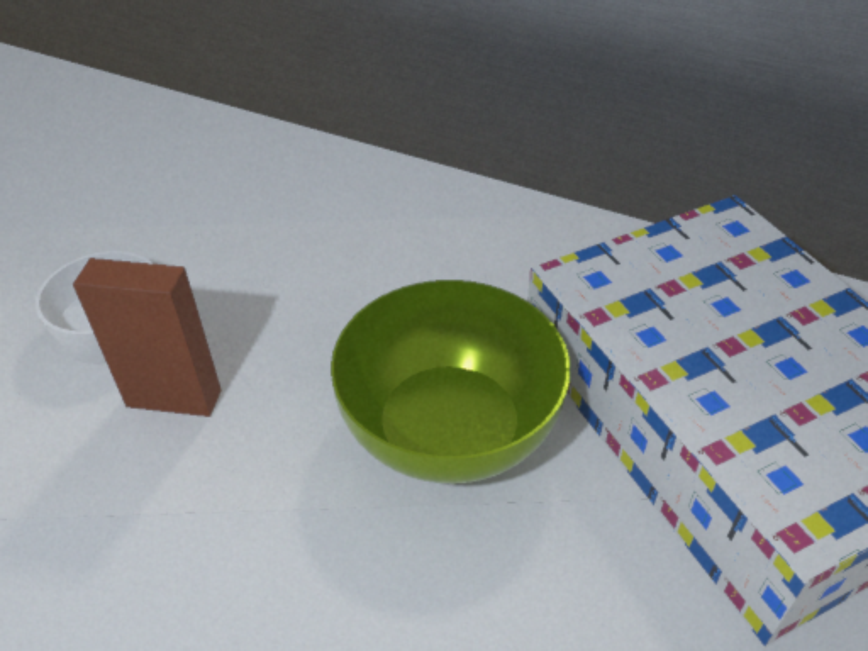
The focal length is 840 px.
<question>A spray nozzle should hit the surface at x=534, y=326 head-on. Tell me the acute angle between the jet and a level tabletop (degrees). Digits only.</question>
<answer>6</answer>
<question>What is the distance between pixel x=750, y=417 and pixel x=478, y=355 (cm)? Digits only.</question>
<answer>18.3</answer>
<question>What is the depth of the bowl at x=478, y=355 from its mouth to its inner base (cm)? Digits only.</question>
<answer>5.5</answer>
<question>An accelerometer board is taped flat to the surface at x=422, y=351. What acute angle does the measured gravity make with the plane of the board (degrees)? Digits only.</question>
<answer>45</answer>
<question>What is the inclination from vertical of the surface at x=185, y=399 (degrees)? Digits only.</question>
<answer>0</answer>
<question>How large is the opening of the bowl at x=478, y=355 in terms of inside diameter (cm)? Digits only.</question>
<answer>13.8</answer>
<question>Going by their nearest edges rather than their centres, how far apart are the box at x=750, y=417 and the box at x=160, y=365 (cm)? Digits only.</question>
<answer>21.0</answer>
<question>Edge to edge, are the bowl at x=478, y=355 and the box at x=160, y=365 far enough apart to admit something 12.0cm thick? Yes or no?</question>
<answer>No.</answer>
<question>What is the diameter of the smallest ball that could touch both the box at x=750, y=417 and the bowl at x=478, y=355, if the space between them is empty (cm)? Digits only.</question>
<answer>0.8</answer>
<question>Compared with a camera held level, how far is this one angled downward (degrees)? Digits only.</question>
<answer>46</answer>
